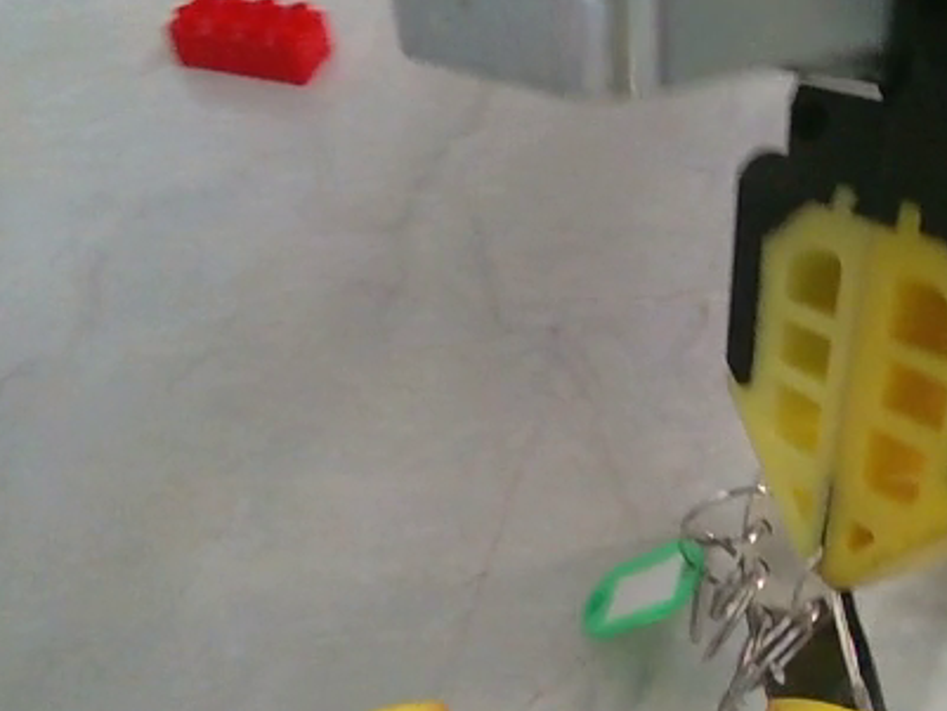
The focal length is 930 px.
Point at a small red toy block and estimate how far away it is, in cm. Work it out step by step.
Pixel: (227, 34)
Opposite edges: (171, 25), (330, 48)
Size in the image = sqrt((330 - 171)**2 + (48 - 25)**2) = 161 px
Physical size ~ 6.9 cm
Distance = focal length * physical size / size in the image = 930 * 6.9 / 161 = 39.9 cm
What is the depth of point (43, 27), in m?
0.440
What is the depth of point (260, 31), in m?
0.408
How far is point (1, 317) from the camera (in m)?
0.327
